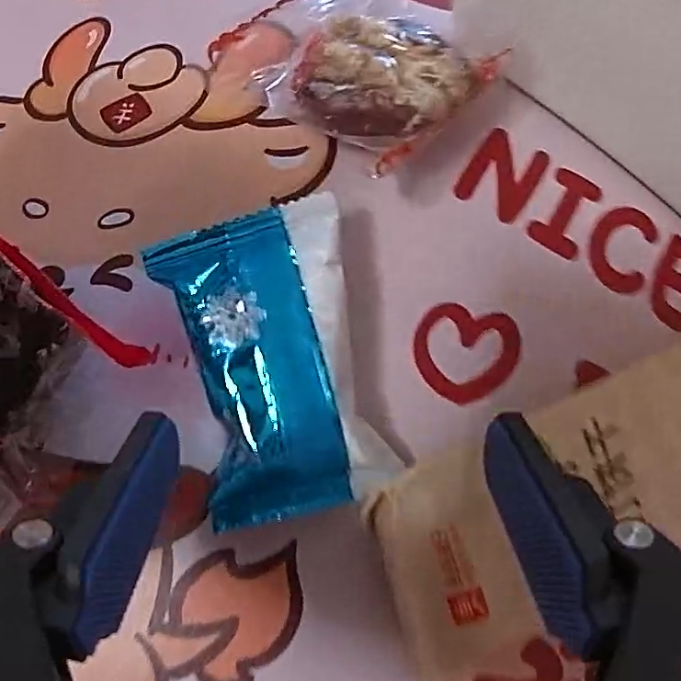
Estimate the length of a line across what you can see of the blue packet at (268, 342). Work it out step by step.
Real span ~ 7.4 cm
Edges: (236, 219), (313, 510)
Apparent span = sqrt((313 - 236)**2 + (510 - 219)**2) = 301 px
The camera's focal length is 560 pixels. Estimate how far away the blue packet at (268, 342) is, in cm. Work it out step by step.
Depth = focal length * real span / apparent span = 560 * 7.4 / 301 = 13.8 cm
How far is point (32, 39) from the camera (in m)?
0.198
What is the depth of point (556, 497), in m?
0.082
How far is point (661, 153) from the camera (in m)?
0.148
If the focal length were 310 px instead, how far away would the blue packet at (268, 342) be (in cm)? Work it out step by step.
Depth = focal length * real span / apparent span = 310 * 7.4 / 301 = 7.6 cm
